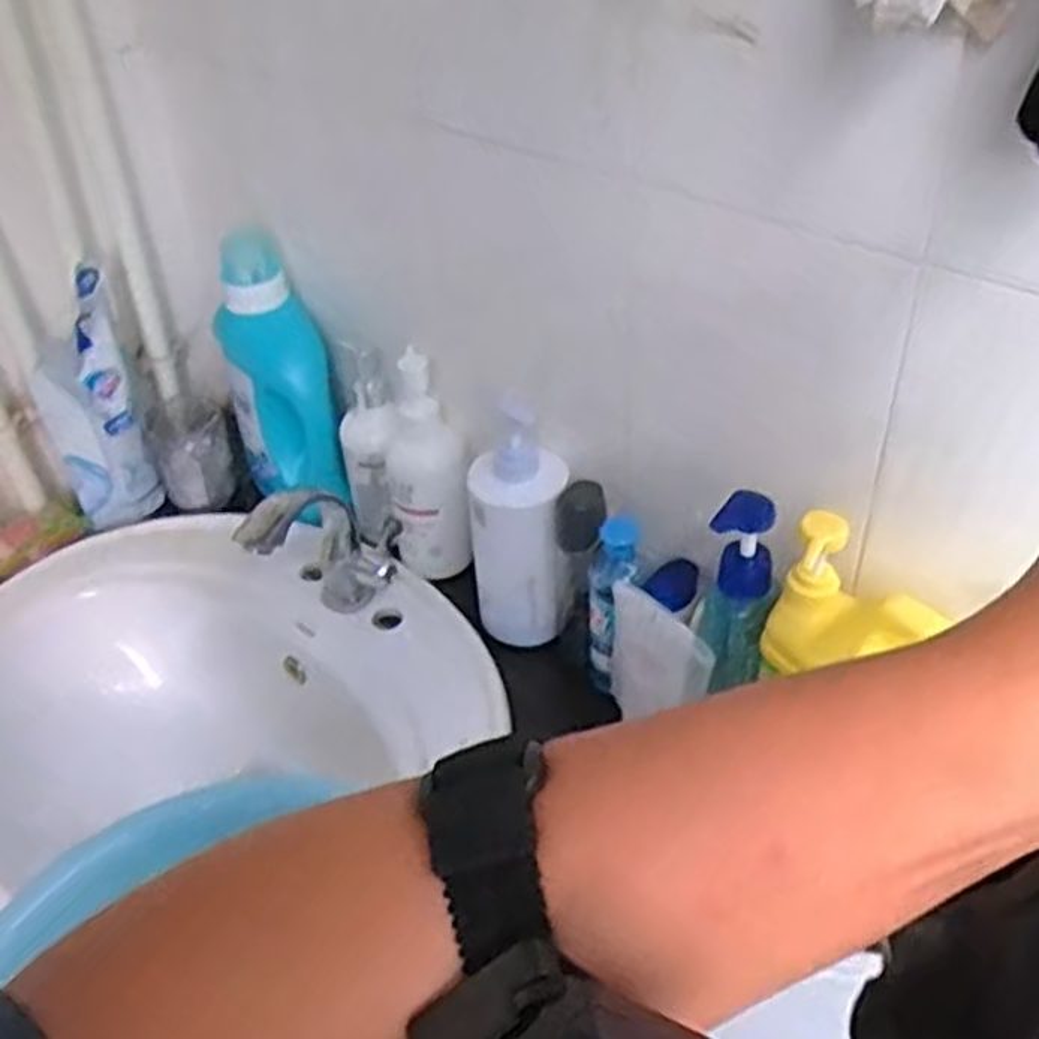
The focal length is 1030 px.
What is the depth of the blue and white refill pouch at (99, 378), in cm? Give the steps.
Edges: (74, 268), (143, 519)
Physical span ~ 26.0 cm
Apparent span = sqrt((143 - 74)**2 + (519 - 268)**2) = 260 px
Depth = focal length * physical span / apparent span = 1030 * 26.0 / 260 = 103.0 cm
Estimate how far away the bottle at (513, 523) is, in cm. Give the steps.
Edges: (515, 400), (522, 648)
Physical span ~ 20.8 cm
Apparent span = sqrt((522 - 515)**2 + (648 - 400)**2) = 248 px
Depth = focal length * physical span / apparent span = 1030 * 20.8 / 248 = 86.4 cm
